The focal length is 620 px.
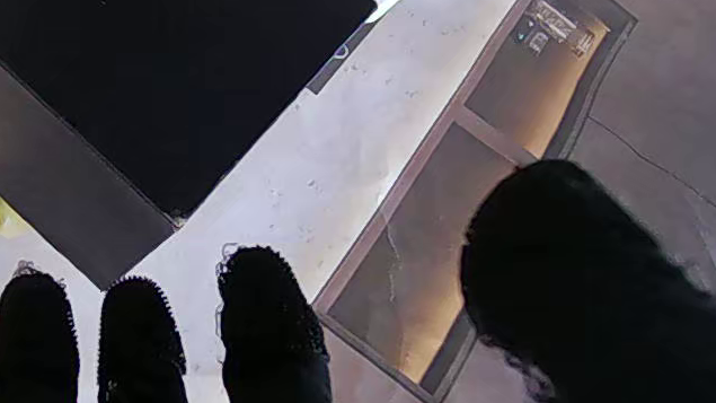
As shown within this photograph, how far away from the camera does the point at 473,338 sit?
2.188ft

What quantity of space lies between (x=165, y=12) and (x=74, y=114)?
56 millimetres

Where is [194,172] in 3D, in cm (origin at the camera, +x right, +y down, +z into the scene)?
(-5.9, -1.1, 21.7)

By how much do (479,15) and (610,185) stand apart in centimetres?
27.4

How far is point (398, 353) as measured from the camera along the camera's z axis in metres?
0.626

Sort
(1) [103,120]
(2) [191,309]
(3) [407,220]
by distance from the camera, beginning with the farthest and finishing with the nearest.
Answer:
(3) [407,220], (2) [191,309], (1) [103,120]

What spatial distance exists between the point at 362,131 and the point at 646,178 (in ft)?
1.233

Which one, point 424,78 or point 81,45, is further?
point 424,78

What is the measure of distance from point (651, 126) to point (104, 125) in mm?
850

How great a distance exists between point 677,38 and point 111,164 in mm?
986

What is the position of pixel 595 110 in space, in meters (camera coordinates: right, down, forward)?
(0.291, -0.114, 0.899)

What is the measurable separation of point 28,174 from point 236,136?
106 mm

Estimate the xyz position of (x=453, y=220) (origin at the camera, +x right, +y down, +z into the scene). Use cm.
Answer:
(9.8, 2.2, 72.7)

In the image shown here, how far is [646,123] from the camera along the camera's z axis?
3.022ft

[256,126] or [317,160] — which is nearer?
[256,126]

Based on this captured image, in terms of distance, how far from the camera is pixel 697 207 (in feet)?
2.909

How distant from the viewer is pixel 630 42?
0.980 meters

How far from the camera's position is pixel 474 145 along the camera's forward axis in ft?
2.600

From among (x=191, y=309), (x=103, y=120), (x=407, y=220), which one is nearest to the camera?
(x=103, y=120)

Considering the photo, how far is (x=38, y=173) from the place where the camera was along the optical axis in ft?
0.815

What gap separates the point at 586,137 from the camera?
2.861 ft

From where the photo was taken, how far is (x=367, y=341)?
0.617 meters

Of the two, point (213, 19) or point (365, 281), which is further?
point (365, 281)
